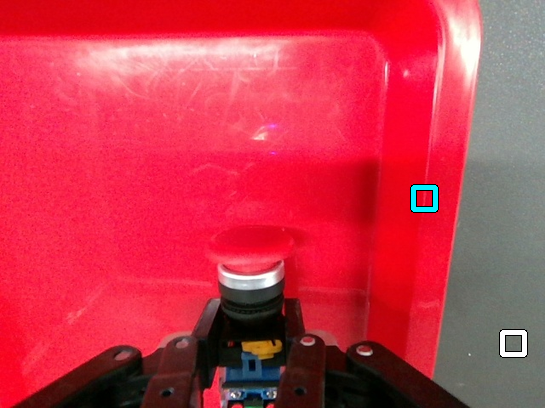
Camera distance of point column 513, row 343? about 7.1 inches
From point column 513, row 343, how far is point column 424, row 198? about 4.8 inches
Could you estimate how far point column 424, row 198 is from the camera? about 5.0 inches
